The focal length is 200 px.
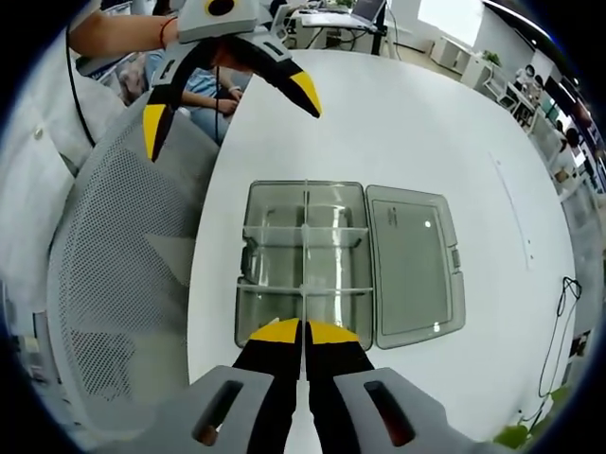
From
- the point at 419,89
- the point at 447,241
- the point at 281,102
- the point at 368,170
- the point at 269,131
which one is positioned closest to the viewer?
the point at 447,241

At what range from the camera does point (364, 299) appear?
174mm

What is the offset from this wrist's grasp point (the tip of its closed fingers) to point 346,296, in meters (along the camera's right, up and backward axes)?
(0.039, -0.005, -0.070)

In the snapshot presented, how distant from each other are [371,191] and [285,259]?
11.6cm

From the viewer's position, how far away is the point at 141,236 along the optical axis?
0.590ft

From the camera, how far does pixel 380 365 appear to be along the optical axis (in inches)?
6.54

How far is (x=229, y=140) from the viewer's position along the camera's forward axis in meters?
0.285

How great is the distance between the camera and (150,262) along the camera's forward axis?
0.186 meters

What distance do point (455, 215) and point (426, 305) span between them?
150 mm

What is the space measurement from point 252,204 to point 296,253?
0.070 metres

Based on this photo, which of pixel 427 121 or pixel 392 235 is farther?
pixel 427 121

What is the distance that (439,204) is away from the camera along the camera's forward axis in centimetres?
20.2

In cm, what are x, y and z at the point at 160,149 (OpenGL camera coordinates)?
(-12.1, 6.9, -12.7)

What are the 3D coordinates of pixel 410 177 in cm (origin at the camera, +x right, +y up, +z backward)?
(15.3, 7.8, -25.2)

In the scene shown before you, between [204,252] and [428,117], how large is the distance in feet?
1.562

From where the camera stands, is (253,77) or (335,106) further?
(253,77)

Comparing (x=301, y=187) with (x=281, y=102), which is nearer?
(x=301, y=187)

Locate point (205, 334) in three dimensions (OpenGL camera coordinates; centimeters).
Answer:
(-10.8, -11.4, -18.1)

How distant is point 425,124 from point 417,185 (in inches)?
7.07

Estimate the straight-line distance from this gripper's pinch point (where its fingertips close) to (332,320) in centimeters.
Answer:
7.2

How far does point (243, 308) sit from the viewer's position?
0.161 meters

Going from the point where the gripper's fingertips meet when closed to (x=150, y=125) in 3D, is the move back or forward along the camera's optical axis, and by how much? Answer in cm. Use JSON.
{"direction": "back", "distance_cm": 2.2}

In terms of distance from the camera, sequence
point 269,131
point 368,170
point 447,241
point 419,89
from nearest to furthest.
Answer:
1. point 447,241
2. point 368,170
3. point 269,131
4. point 419,89

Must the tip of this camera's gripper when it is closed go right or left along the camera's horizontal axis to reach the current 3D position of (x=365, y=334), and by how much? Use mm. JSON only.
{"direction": "right", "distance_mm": 50}

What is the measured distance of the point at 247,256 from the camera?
17.4cm

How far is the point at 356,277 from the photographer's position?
0.646 ft

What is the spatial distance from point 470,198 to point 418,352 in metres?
0.248
